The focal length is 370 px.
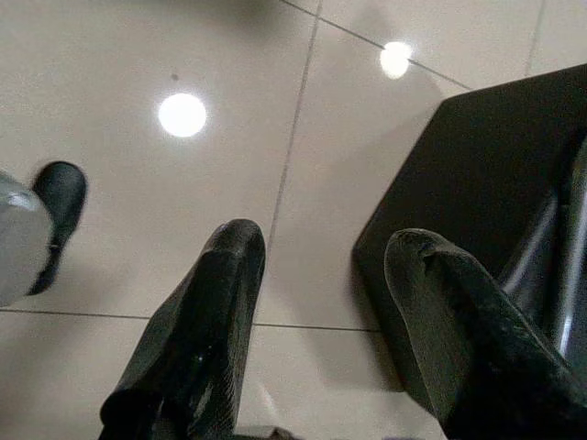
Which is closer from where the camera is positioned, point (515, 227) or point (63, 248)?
point (515, 227)

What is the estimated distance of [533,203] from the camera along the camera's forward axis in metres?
0.400

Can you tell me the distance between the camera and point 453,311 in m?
0.067

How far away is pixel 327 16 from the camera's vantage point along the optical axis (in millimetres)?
670

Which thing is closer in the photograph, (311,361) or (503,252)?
(503,252)

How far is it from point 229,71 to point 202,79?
0.156ft

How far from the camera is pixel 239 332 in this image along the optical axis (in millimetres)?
71

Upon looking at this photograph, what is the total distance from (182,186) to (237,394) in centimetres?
55.9

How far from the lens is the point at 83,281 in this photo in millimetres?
558

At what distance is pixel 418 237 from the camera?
9.1cm

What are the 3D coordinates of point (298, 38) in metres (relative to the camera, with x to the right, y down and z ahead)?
(0.008, -0.312, 0.654)

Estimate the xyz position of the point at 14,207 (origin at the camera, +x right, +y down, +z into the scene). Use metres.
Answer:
(-0.186, -0.006, 0.246)

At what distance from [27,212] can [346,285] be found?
0.564 meters

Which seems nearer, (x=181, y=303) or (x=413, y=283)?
(x=181, y=303)

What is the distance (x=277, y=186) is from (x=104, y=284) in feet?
1.045

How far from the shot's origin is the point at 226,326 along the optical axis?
0.203 feet

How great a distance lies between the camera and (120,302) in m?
0.578

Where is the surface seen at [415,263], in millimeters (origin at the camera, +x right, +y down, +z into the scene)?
(27, 11, 84)

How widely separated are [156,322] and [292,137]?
0.617 m

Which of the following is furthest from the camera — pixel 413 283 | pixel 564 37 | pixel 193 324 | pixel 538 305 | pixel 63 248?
pixel 564 37

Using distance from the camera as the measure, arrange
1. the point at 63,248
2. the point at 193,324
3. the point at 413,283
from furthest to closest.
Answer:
1. the point at 63,248
2. the point at 413,283
3. the point at 193,324

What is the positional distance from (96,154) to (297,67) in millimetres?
362

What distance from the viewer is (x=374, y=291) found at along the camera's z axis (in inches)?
27.55
